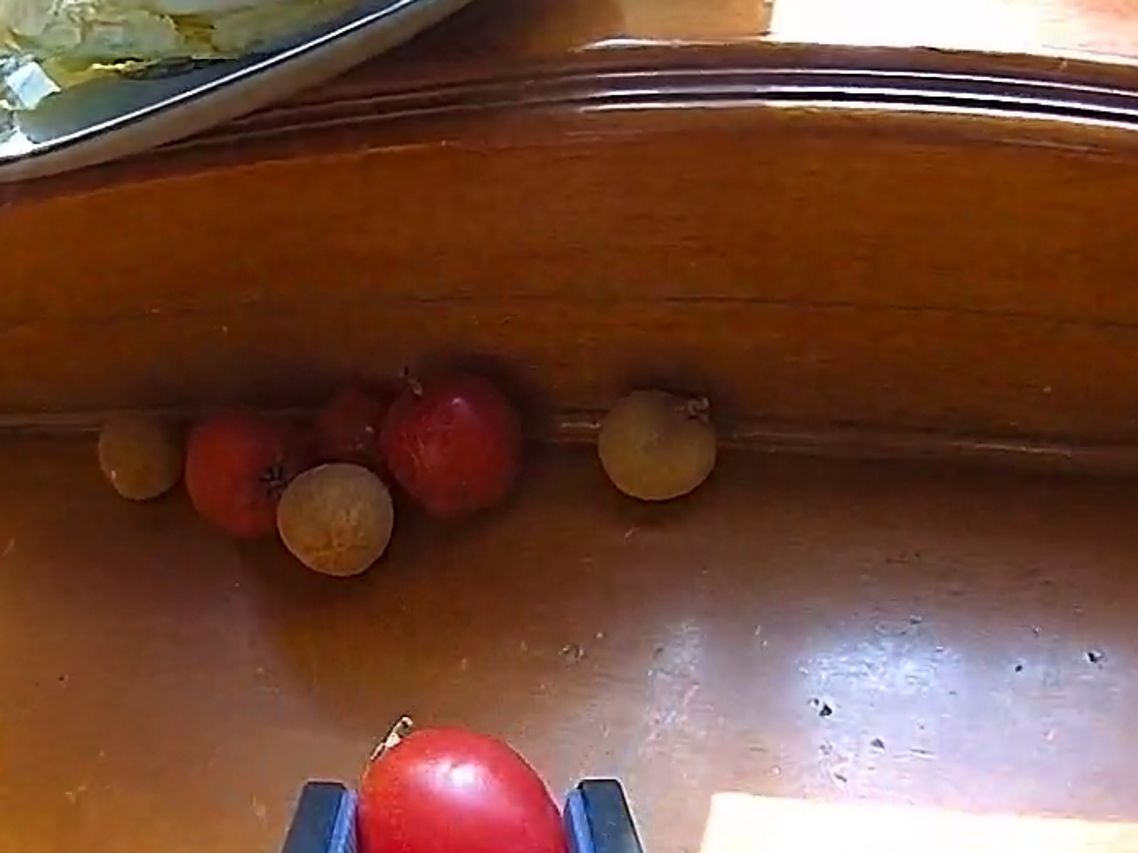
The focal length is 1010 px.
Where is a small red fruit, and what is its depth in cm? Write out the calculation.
Location: (462, 830)
Opposite edges: (357, 830), (565, 830)
Size in pixels = 565 - 357 = 208 px
Physical size ≈ 2.4 cm
Distance = focal length * physical size / size in pixels = 1010 * 2.4 / 208 = 11.7 cm
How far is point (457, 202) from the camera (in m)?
0.195
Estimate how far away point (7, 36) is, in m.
0.195
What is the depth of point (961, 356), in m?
0.189
